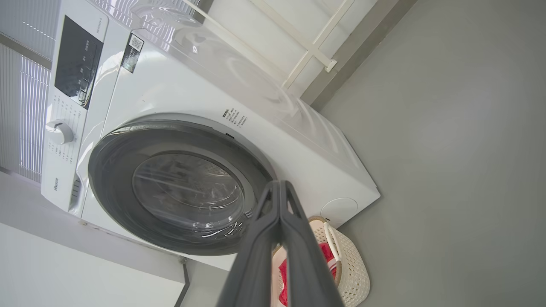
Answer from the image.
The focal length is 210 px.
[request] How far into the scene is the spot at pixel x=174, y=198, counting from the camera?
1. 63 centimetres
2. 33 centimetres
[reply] 1
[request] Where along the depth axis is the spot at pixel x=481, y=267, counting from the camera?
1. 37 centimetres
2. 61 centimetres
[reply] 1
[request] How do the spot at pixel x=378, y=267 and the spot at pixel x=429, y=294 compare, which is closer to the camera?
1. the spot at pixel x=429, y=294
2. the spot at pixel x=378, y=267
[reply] 1
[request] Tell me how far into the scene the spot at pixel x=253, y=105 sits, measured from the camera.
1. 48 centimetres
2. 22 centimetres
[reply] 1
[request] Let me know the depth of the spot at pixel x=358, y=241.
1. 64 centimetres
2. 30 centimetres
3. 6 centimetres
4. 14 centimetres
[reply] 1
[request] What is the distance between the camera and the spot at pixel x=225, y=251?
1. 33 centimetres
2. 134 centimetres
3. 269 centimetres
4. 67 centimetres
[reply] 4
